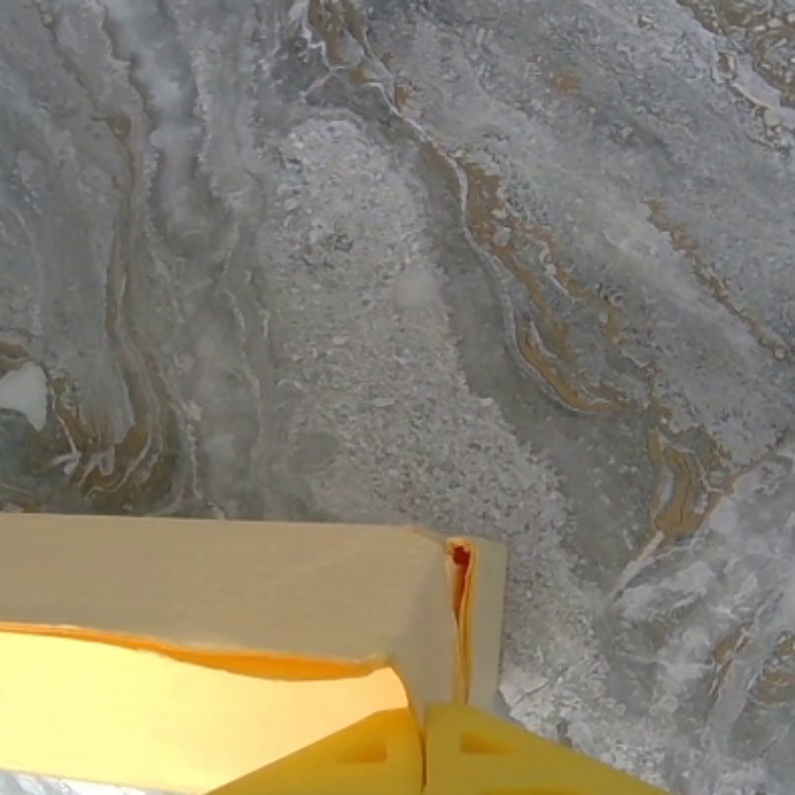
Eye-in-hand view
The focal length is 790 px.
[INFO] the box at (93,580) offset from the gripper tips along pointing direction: 21 mm.
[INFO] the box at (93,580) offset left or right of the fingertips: Left by 45 mm.
